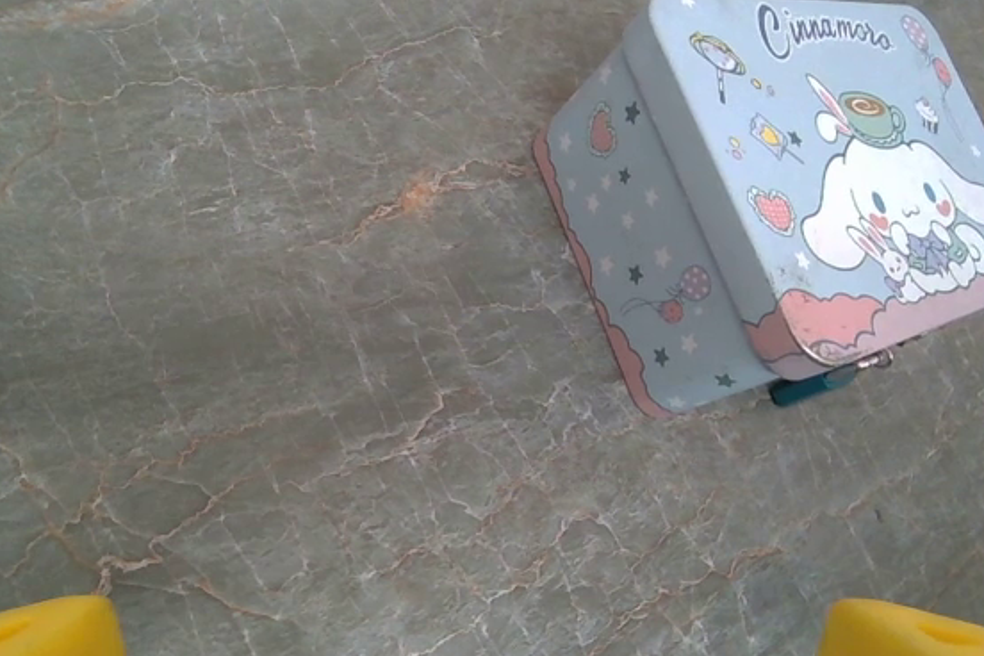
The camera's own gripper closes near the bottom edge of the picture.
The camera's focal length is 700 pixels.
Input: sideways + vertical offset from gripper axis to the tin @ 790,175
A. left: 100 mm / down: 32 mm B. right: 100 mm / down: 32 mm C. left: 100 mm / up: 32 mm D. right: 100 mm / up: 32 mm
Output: D
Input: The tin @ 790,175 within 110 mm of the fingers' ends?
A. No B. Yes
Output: A
